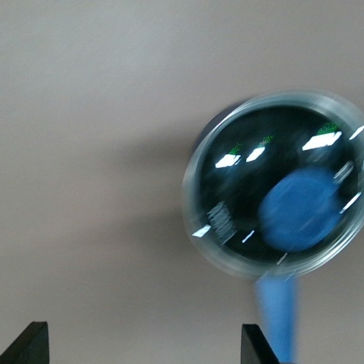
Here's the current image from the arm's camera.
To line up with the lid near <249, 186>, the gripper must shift right.
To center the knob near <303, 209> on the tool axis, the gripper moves 4.6 inches right and 2.0 inches up.
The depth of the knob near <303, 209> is 10.0 inches.
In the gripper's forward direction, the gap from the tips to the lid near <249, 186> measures 4.6 inches.
